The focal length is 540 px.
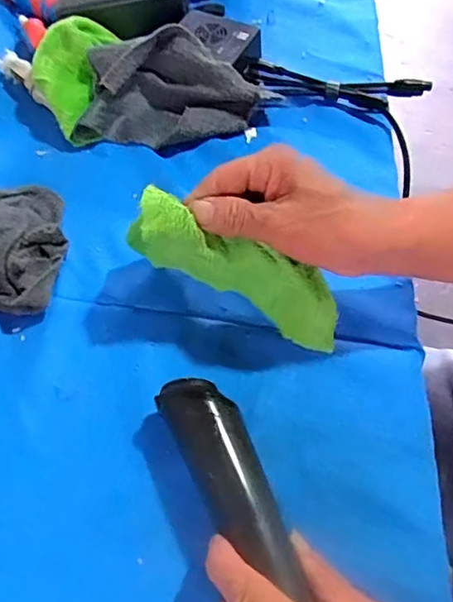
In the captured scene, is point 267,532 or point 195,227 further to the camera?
point 195,227

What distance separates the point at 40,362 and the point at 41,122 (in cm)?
24.3

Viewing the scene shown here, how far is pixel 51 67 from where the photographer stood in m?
0.472

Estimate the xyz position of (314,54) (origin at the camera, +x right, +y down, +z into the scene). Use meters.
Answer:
(0.088, -0.247, 0.533)

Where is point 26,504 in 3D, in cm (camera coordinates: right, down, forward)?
(-12.3, 12.5, 33.4)

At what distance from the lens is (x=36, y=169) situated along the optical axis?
47.0 centimetres

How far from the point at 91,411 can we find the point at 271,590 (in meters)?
0.166

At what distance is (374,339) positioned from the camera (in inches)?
14.73

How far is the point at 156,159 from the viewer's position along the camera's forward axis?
46.8 centimetres

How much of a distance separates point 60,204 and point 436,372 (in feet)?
1.162

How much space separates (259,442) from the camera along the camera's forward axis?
1.138 feet

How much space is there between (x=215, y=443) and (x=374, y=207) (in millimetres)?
164

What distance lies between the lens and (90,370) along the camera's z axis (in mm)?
374

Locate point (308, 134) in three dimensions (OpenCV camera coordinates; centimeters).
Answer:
(7.4, -15.0, 48.2)

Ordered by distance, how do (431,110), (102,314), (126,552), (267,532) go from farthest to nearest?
(431,110) → (102,314) → (126,552) → (267,532)

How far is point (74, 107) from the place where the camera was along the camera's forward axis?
1.535 feet

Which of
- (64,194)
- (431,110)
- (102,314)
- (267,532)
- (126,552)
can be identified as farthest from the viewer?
(431,110)

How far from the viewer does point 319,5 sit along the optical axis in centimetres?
57.3

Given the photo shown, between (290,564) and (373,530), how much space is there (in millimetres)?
64

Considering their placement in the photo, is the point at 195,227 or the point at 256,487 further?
the point at 195,227

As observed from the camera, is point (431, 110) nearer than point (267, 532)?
No

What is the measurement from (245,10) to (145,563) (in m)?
0.541

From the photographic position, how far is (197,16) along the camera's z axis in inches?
19.36
